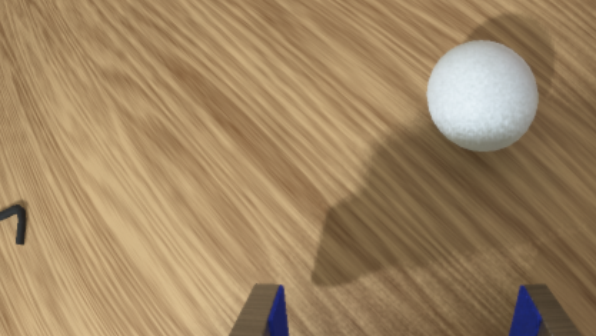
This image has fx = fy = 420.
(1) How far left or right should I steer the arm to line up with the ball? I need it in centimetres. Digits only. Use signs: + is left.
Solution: -1.9
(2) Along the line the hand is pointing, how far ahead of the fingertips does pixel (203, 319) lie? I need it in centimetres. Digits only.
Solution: 2.3
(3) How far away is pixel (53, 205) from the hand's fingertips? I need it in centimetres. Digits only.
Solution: 17.6
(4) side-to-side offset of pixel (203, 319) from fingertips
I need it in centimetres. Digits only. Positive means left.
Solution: 7.1
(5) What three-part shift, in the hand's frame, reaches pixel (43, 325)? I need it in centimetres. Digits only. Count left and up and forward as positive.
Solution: [17.2, -4.5, 3.2]
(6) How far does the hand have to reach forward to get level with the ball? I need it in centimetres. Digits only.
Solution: 1.1
